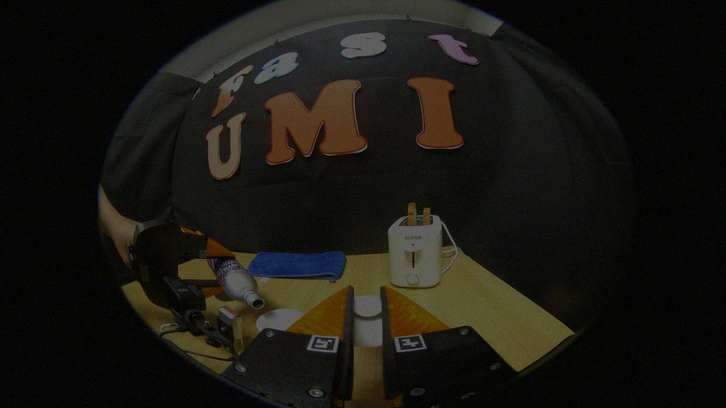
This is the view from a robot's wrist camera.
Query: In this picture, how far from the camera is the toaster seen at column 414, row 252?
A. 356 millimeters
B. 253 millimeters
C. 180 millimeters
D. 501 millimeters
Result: A
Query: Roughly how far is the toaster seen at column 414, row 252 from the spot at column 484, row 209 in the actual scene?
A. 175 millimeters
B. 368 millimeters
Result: B
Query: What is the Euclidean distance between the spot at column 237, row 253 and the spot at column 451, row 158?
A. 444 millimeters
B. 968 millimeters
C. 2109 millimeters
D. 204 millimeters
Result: B
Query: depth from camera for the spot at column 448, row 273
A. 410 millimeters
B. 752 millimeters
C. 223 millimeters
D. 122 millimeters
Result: A
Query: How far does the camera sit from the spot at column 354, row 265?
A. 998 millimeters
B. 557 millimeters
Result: B
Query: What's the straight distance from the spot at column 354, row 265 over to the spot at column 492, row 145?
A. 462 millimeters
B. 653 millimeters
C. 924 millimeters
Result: B
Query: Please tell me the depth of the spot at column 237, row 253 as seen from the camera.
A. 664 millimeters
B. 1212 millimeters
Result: A
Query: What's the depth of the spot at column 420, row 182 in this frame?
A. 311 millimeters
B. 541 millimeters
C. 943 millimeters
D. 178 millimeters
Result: B
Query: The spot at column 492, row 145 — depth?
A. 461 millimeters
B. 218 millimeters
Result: A
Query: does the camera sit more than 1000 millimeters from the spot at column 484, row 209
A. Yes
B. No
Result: B
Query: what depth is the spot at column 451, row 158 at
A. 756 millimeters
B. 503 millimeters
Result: B
